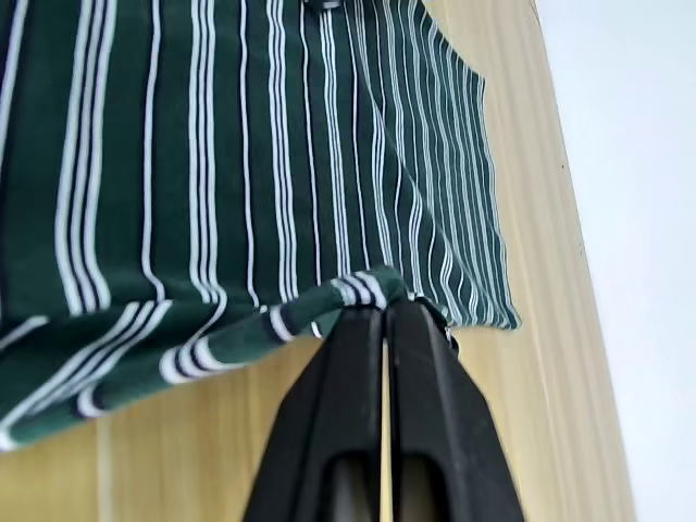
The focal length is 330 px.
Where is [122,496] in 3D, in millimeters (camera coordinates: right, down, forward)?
(-75, 71, 107)

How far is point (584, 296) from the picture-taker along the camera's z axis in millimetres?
587

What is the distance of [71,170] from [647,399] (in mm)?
816

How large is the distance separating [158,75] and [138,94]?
12 millimetres

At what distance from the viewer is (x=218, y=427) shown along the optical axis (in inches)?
5.08

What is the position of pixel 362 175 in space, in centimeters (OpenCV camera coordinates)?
(0.7, -6.6, 21.2)

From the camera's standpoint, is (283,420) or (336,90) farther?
(336,90)

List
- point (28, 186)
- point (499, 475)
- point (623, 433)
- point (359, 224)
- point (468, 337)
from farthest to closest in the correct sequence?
point (623, 433) → point (468, 337) → point (359, 224) → point (28, 186) → point (499, 475)

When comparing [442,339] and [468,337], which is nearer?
[442,339]

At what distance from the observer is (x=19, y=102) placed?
0.328ft

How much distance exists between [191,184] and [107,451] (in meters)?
0.101

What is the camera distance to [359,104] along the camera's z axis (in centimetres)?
21.7

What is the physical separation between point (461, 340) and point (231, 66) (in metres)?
0.235

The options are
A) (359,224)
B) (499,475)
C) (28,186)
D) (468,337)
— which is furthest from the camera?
(468,337)

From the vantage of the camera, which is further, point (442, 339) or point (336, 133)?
point (336, 133)

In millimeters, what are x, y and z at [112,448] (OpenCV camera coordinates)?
(-78, 55, 107)

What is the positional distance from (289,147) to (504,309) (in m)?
0.273

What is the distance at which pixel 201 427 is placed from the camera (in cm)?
12.5

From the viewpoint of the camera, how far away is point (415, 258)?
235 millimetres

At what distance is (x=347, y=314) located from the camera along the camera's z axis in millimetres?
78

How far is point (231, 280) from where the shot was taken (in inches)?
5.53

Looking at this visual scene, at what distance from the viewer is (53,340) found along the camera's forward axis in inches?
4.04
